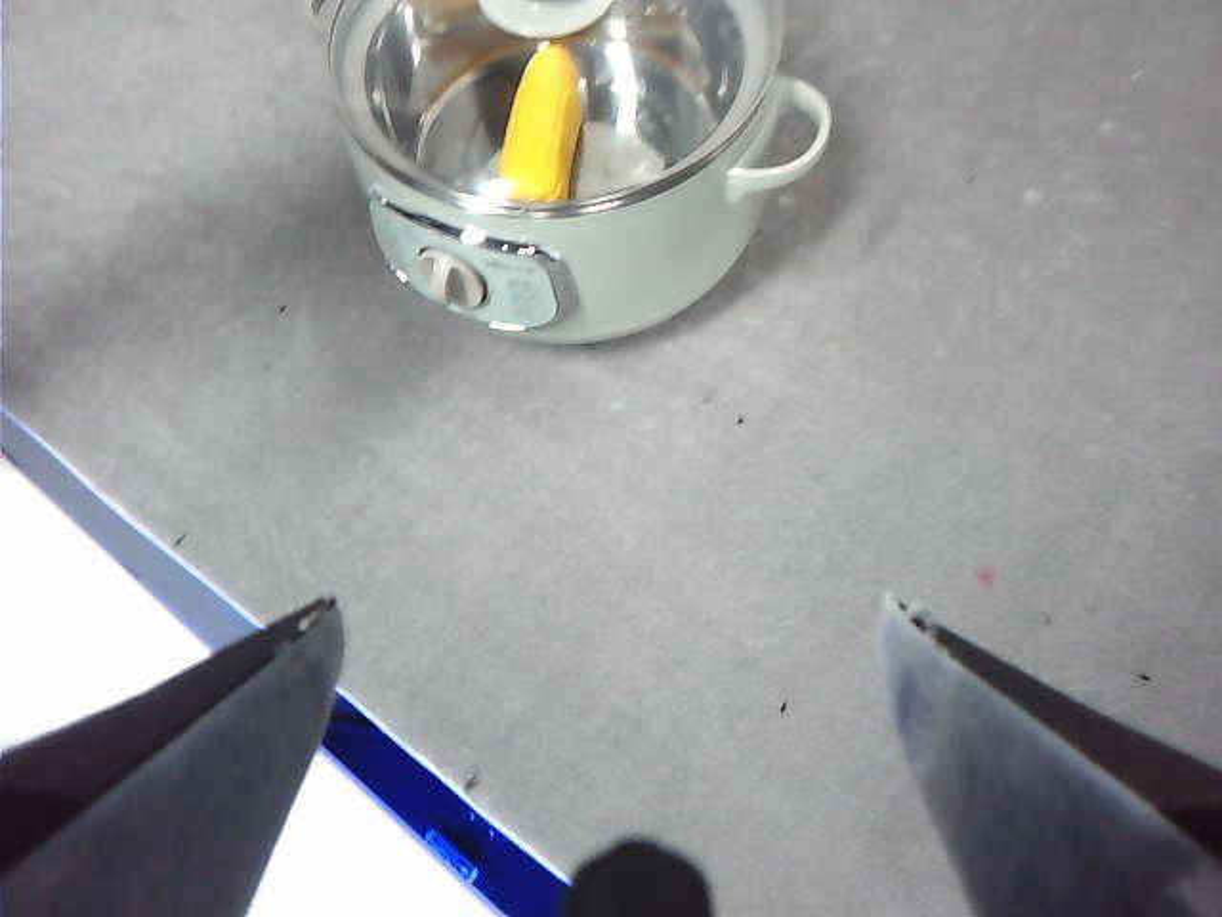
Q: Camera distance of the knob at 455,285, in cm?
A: Around 45.8 centimeters.
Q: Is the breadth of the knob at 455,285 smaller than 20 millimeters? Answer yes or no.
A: no
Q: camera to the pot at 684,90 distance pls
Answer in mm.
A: Estimated at 534 millimeters.
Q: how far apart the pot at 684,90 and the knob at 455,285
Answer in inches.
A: Roughly 7.9 inches in a straight line.
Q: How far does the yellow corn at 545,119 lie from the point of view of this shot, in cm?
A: The depth is 50.7 centimeters.
